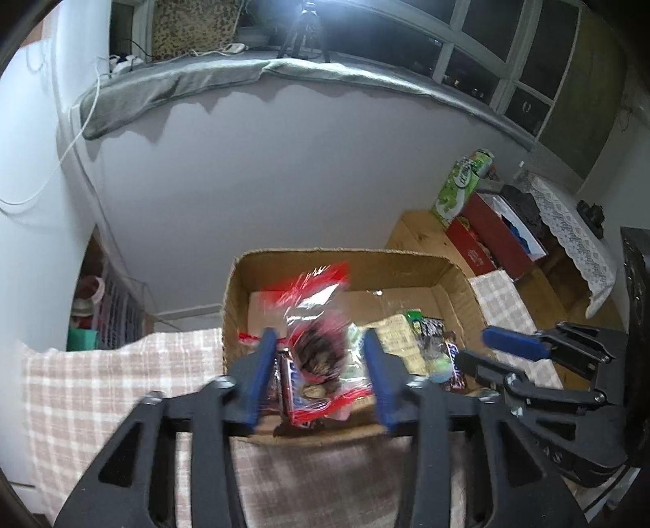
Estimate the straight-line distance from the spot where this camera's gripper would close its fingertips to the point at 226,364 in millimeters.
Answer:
88

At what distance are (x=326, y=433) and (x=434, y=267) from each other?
22.7 centimetres

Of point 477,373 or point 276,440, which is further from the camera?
point 276,440

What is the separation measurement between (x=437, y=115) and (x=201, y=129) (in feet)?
1.98

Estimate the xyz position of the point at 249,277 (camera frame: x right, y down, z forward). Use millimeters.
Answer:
(-74, 8, 253)

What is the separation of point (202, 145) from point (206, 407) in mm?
541

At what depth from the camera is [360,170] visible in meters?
0.65

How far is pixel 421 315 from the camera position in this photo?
0.27 meters

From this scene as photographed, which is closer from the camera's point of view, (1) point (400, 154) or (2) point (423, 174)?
(1) point (400, 154)

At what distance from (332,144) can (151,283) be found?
713 mm

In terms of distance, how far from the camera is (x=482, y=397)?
0.06 metres

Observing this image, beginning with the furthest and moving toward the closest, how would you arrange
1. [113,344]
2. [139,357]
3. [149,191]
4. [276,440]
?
[113,344], [149,191], [139,357], [276,440]

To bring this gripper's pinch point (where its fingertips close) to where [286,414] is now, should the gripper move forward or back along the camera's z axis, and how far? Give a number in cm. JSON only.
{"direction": "forward", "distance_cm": 3.6}

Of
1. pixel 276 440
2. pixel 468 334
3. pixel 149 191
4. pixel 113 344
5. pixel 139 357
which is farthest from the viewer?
pixel 113 344

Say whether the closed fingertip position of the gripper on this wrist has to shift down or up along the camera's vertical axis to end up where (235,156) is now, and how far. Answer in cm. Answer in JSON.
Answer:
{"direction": "up", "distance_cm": 29.1}

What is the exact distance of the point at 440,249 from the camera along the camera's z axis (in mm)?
768

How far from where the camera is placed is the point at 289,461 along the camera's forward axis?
0.18 meters

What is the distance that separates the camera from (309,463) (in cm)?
18.0

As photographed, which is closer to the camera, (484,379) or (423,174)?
(484,379)

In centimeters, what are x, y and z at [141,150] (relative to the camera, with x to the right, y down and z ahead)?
(-38.5, -25.8, 39.0)

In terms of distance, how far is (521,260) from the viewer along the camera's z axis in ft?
1.86

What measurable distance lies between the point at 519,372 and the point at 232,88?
0.57 metres

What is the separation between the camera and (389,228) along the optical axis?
2.958ft

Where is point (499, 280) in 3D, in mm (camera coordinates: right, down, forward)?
(321, 19, 365)

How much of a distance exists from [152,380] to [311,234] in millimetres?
656

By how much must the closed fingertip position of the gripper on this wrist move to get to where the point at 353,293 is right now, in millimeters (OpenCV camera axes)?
(40, -7, 166)

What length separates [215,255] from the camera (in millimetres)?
724
